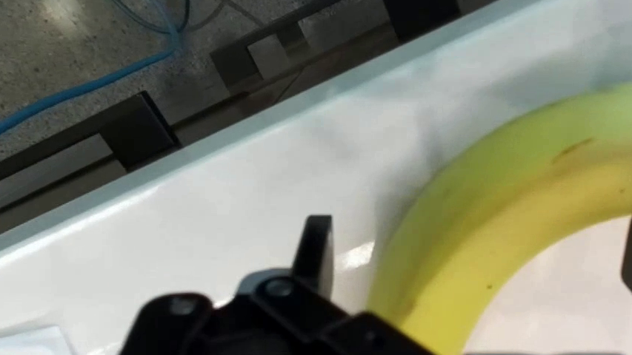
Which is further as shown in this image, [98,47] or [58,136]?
[98,47]

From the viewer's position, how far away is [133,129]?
31.9 cm

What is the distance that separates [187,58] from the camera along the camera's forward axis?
3.555ft

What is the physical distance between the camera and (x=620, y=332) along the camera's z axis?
19.7 cm

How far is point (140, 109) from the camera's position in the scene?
315 mm

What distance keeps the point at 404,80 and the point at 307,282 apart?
79 mm

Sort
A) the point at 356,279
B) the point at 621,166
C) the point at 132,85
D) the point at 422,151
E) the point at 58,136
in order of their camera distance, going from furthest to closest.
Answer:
the point at 132,85, the point at 58,136, the point at 356,279, the point at 422,151, the point at 621,166

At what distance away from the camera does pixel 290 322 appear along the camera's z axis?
105 millimetres

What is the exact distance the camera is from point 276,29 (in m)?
0.520

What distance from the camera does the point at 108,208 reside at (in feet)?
0.673

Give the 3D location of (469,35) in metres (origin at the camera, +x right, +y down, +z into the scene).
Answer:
(0.048, -0.045, 0.167)

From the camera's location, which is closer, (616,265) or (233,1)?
(616,265)

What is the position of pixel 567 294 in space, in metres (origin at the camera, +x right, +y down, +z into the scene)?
(0.094, 0.044, 0.194)

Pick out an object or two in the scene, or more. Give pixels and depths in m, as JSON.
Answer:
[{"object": "banana", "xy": [587, 166], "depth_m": 0.142}]

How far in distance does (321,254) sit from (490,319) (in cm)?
10.2

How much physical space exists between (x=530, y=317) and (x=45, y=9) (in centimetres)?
111.9

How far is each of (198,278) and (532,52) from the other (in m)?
0.144

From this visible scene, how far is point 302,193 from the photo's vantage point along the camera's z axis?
193 millimetres
